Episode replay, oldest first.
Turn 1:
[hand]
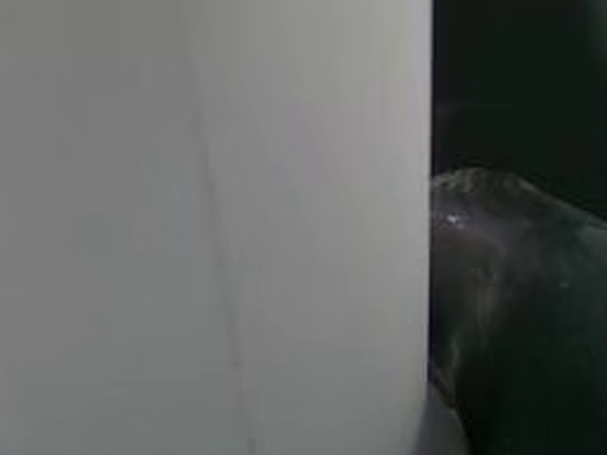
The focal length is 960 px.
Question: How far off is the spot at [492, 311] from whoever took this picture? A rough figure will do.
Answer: about 3 inches

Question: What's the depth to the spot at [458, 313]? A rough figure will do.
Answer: about 3 inches

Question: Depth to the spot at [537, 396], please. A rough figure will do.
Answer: about 3 inches

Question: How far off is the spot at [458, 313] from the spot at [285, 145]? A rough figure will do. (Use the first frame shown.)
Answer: about 1 inch

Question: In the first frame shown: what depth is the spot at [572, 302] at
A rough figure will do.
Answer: about 3 inches

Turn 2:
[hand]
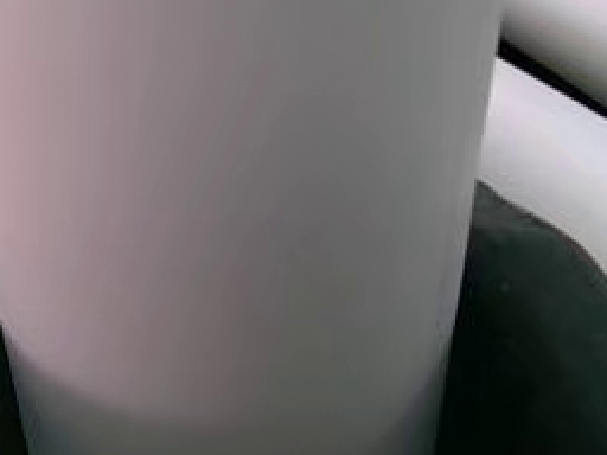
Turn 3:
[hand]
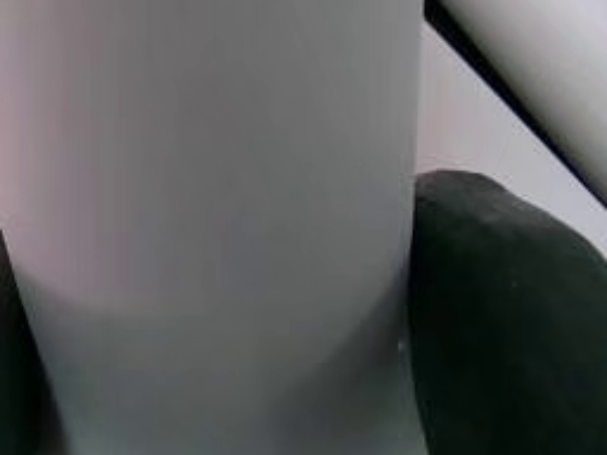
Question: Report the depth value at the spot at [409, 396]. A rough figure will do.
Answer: about 3 inches

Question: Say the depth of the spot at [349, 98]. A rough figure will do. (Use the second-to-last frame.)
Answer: about 2 inches

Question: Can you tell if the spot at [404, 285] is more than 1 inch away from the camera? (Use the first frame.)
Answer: yes

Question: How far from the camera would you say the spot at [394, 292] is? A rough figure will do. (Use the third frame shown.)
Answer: about 3 inches

